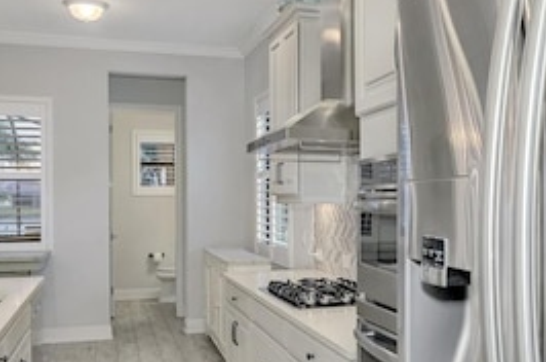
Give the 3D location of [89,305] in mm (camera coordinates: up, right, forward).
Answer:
(-1203, -1750, 6236)

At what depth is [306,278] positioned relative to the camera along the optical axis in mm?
3938

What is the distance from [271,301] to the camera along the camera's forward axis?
3152mm

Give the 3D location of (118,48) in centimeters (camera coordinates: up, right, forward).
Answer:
(128, -149, 635)

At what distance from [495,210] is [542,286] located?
0.41 feet

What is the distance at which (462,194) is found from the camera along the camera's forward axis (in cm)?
114

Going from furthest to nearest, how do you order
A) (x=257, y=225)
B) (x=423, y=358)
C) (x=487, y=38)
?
(x=257, y=225), (x=423, y=358), (x=487, y=38)

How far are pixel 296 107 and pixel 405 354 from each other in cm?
254

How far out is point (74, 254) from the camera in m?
6.25

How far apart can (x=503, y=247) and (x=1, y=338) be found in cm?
216

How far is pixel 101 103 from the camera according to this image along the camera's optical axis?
6.32 meters

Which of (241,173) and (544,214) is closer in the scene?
(544,214)

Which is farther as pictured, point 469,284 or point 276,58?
point 276,58

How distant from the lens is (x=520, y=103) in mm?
863

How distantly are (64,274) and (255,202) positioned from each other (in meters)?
1.94

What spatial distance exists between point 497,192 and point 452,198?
10.4 inches

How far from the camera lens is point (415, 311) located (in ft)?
4.49

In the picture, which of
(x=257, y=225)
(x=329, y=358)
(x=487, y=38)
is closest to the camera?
(x=487, y=38)

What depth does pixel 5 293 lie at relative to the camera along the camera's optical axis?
3417 mm

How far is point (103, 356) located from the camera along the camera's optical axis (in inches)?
221

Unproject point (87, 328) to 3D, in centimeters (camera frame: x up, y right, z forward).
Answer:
(-142, -177, 623)

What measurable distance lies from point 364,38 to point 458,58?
117 centimetres

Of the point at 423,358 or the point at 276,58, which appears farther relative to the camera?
the point at 276,58
